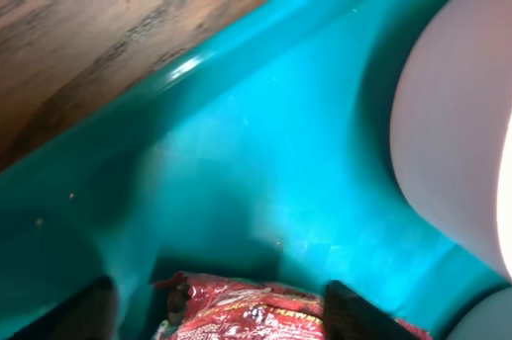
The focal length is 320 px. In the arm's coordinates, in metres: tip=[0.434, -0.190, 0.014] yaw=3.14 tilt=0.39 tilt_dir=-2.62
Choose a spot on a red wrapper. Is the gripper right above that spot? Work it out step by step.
Red wrapper: at (249, 315)
Spot straight below the gripper: (215, 289)
Offset right in the picture ~ 0.009 m
Offset up in the picture ~ -0.007 m
Picture right, in the arm's axes = (cos(yaw), sin(yaw)) = (cos(3.14), sin(3.14)) = (-1.000, 0.002)
Picture up, in the arm's axes = (-sin(yaw), cos(yaw)) = (-0.002, -1.000)
Move = offset right * picture right + offset up * picture up = 0.009 * (-1.000, 0.002) + (-0.007) * (-0.002, -1.000) = (-0.009, 0.007) m
Target = tip + move = (0.434, -0.190) + (-0.009, 0.007) = (0.425, -0.183) m
Distance to move = sqrt((-0.009)**2 + 0.007**2) = 0.011 m
Lined up (within 0.02 m)? 0.011 < 0.02, so yes
